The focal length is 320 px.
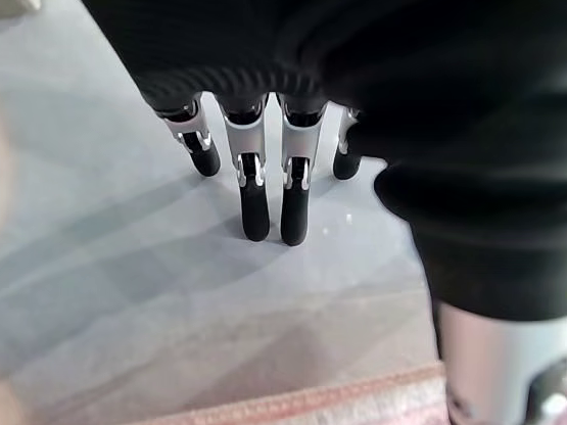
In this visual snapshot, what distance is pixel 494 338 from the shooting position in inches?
2.48

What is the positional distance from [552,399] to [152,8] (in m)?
0.107

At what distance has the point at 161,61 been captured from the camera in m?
0.069

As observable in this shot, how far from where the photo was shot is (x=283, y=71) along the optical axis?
0.068 m

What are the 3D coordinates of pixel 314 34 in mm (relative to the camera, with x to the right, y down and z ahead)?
(5, -29, 53)

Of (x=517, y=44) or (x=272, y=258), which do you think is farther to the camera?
(x=272, y=258)

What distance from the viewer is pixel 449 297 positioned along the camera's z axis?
67mm

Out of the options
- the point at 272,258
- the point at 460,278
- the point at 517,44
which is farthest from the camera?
the point at 272,258

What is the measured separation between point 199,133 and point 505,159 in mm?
108

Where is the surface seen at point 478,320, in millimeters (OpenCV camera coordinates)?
(39, 21, 64)

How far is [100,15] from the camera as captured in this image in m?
0.059

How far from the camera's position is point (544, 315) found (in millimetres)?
58

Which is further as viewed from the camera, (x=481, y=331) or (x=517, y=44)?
(x=481, y=331)

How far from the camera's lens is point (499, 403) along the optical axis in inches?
2.69

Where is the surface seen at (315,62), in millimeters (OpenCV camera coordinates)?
(6, -26, 58)

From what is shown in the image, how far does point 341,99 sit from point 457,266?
3.9 cm

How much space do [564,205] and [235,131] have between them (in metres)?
0.100

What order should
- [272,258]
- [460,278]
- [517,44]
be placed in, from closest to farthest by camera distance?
1. [517,44]
2. [460,278]
3. [272,258]

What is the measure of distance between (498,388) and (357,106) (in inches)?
2.57

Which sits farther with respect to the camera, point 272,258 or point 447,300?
point 272,258

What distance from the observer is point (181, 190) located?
0.539 feet

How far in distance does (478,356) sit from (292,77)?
0.071m

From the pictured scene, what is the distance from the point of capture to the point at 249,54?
6.4cm
